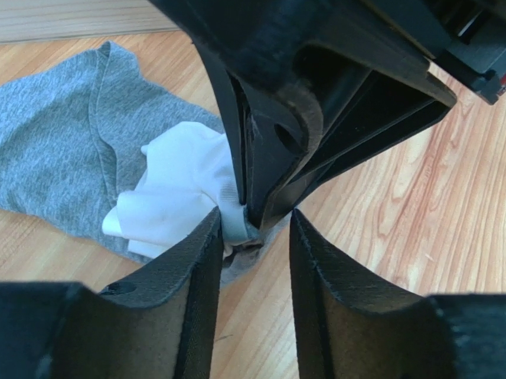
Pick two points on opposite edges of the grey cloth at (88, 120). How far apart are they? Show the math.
True size ≈ 10.1 cm
Edges: (34, 215), (129, 52)
Size in pixels = √((129 − 34)² + (215 − 52)²) = 189 px
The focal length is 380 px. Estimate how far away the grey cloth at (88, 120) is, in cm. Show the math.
Depth = focal length × true size ÷ size in pixels = 380 × 10.1 ÷ 189 = 20.3 cm
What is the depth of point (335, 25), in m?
0.039
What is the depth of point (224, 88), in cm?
9.3
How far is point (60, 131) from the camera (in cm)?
20.0
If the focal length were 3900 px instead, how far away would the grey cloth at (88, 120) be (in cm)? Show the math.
Depth = focal length × true size ÷ size in pixels = 3900 × 10.1 ÷ 189 = 208.4 cm
